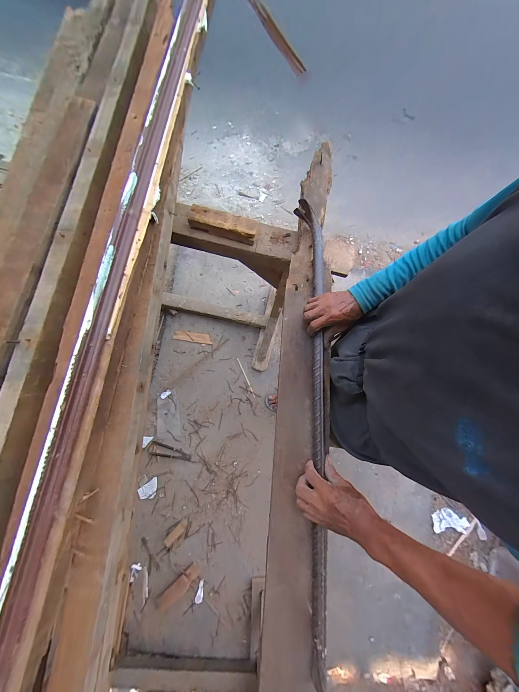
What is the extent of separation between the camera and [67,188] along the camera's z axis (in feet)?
1.68

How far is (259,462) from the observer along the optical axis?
1224 mm

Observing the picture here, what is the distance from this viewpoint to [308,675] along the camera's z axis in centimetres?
40.8

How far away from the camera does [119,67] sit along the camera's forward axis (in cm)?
57.2

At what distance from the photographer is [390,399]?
0.28 m

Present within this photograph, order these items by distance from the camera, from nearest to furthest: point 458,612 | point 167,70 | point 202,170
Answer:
point 458,612 < point 167,70 < point 202,170

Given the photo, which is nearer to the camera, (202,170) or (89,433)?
(89,433)

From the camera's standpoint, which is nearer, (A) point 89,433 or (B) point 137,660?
(A) point 89,433

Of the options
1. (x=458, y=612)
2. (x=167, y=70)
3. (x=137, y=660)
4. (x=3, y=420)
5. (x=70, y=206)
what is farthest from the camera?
(x=137, y=660)

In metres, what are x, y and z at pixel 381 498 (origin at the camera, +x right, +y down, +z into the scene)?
(0.620, 0.776, 1.179)

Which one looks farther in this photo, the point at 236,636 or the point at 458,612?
the point at 236,636

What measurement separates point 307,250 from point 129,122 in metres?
0.47

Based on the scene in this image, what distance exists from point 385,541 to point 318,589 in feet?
0.59

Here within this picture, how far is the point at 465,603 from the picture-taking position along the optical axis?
0.28 m

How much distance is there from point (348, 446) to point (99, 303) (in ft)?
1.77

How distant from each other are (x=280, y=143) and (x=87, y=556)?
8.565ft

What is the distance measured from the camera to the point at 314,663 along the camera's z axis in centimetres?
39.4

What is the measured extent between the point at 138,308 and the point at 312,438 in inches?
18.45

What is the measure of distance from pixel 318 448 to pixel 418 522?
1192 millimetres

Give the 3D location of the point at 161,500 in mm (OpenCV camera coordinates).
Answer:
(-495, 778, 1169)

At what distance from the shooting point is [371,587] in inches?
42.91

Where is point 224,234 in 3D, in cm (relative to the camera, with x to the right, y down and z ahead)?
(-10.0, -32.2, 66.8)

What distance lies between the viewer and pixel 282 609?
42.9cm
